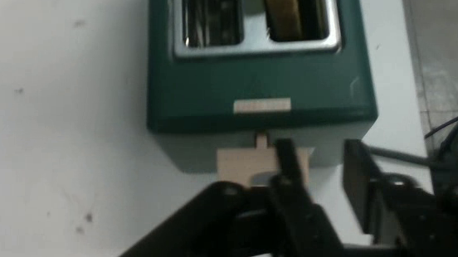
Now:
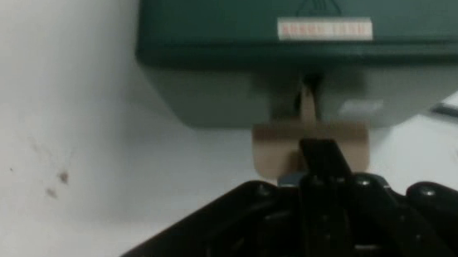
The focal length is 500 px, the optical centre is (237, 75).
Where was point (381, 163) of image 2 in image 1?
[330, 191]
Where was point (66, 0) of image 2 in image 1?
[86, 79]
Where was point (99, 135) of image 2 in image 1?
[115, 183]
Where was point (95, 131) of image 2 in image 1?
[112, 179]
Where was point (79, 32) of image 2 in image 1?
[96, 104]
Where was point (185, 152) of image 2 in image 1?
[182, 192]
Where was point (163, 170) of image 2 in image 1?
[165, 207]
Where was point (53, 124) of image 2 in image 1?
[79, 176]
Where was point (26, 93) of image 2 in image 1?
[57, 153]
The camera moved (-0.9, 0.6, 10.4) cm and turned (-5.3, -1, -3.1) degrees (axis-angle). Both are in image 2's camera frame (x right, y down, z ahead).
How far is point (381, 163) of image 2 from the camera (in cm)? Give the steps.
Match in image 1: (330, 191)
Lens distortion: small
With the camera's turn undone = (330, 191) rotated by (5.3, 1, 3.1) degrees = (332, 148)
Disparity in x = 332 - 381 = -49 px
Pixels from centre = 332 - 237 = 95 px
Depth = (focal length · move right - pixels from centre · move ahead) / disparity = (500 · (-0.9) - 95 · 10.4) / (-49) = (-450 - 988) / (-49) = -1438 / (-49) = 29.3 cm
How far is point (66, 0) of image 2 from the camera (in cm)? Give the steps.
Match in image 1: (86, 79)
Lens distortion: small
With the camera's turn undone = (86, 79) rotated by (5.3, 1, 3.1) degrees = (96, 25)
Disparity in x = 96 - 66 = 30 px
Pixels from centre = 96 - 237 = -141 px
Depth = (focal length · move right - pixels from centre · move ahead) / disparity = (500 · (-0.9) - (-141) · 10.4) / 30 = (-450 - (-1466.4)) / 30 = 1016.4 / 30 = 33.9 cm
